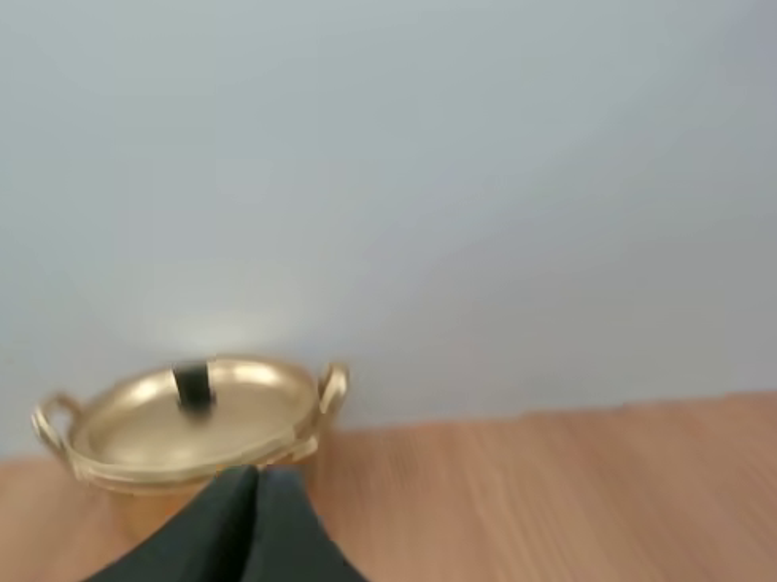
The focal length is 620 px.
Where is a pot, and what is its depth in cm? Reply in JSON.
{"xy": [189, 426], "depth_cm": 39.5}
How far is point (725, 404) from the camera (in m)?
0.483
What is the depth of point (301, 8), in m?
0.404
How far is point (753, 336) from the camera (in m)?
0.483
